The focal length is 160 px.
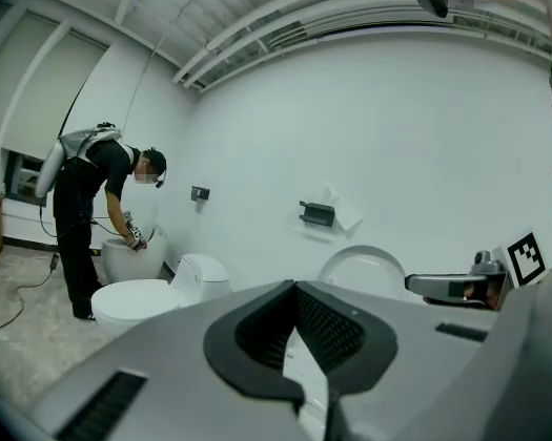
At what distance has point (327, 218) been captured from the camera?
788 millimetres

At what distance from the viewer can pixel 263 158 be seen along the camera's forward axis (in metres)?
1.141

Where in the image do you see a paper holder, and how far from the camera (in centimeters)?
[317,215], 82.9 centimeters

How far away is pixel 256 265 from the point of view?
1056mm

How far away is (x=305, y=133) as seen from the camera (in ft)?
3.134

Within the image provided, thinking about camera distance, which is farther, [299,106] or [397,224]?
[299,106]

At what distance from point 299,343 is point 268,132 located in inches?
53.13

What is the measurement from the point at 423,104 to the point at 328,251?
1016mm

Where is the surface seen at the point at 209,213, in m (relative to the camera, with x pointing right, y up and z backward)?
(-0.613, 0.057, -1.434)

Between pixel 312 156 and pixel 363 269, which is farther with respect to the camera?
pixel 312 156

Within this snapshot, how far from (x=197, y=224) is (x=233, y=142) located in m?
0.883

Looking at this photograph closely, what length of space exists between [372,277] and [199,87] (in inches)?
124.52

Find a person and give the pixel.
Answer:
(89, 213)

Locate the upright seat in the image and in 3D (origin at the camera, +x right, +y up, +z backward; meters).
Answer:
(364, 263), at (0.334, -0.170, -0.549)

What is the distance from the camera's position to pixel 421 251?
0.543 meters

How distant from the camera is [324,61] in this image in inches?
36.67

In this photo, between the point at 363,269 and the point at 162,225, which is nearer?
the point at 363,269

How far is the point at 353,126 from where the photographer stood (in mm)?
772

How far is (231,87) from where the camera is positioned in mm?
1661

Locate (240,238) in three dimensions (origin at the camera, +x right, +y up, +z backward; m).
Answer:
(-0.263, -0.137, -1.170)
